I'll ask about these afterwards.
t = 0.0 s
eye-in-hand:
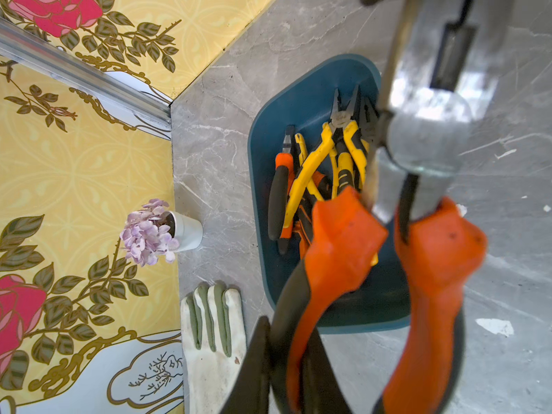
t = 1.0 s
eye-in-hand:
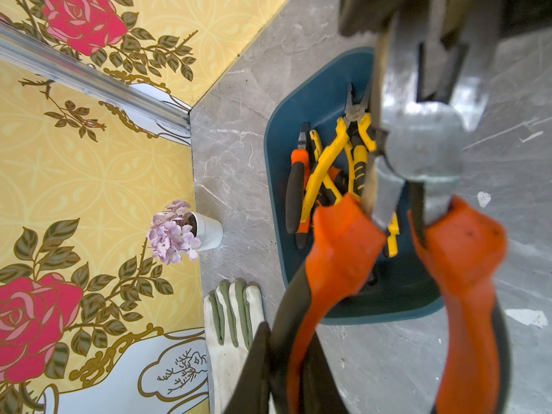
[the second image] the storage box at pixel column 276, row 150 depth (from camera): 31 centimeters.
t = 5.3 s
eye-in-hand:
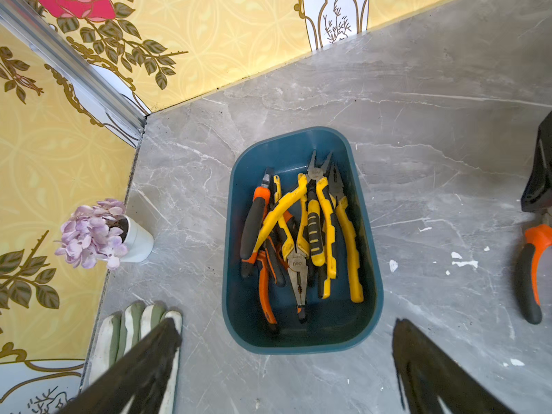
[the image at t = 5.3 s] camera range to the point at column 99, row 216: 32 centimeters.
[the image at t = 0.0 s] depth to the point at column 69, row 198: 43 centimeters.
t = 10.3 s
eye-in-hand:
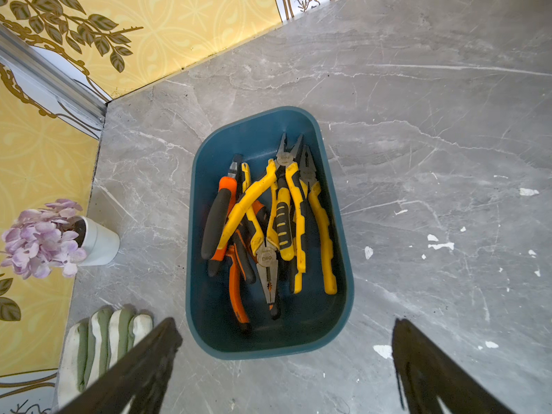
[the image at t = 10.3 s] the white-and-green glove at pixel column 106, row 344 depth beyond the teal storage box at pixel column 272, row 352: 12 centimeters.
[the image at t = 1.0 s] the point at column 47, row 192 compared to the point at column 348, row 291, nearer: The point at column 348, row 291.
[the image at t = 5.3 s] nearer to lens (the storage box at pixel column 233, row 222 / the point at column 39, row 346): The storage box at pixel column 233, row 222.
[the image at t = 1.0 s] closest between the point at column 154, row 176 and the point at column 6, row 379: The point at column 6, row 379.
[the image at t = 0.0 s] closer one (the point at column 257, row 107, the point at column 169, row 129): The point at column 257, row 107.
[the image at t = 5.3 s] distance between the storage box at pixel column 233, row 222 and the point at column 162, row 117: 41 centimeters.
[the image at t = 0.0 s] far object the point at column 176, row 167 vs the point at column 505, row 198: The point at column 176, row 167.
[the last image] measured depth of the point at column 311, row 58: 38 centimeters.
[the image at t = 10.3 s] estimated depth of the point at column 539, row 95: 25 centimeters.
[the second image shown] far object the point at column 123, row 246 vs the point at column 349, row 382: The point at column 123, row 246.
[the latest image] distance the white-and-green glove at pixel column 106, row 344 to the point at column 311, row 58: 50 centimeters.
